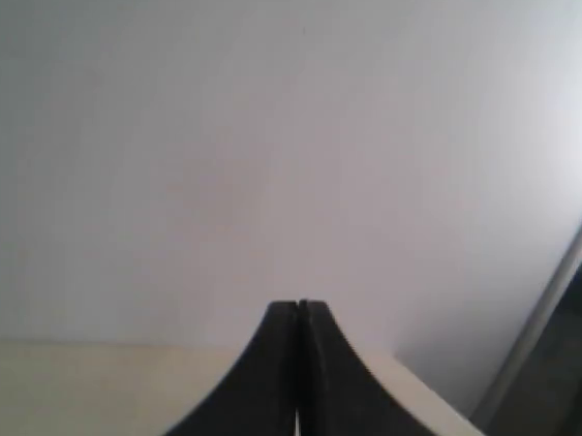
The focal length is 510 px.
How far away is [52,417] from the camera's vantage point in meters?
0.554

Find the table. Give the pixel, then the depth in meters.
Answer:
(71, 392), 0.602 meters

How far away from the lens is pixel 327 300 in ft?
3.087

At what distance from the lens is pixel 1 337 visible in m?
0.643

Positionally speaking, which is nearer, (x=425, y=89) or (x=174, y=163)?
(x=174, y=163)

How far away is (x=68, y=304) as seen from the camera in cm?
67.4

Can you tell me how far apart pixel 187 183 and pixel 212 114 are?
99 mm

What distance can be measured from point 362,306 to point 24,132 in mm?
679

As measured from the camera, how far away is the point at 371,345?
3.572 ft

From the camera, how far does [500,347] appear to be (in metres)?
1.390

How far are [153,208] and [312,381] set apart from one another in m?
0.610

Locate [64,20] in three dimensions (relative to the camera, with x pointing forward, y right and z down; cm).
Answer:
(50.6, -22.4, -19.6)

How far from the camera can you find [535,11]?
848 millimetres

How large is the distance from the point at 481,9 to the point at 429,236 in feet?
1.384

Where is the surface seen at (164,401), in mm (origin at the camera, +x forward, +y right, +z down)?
(659, -160, 232)

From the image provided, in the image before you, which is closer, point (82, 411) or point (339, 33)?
point (82, 411)

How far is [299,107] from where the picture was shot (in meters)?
0.698

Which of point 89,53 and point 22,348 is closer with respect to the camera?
point 89,53

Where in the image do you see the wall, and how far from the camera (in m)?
(225, 132), 0.662 m
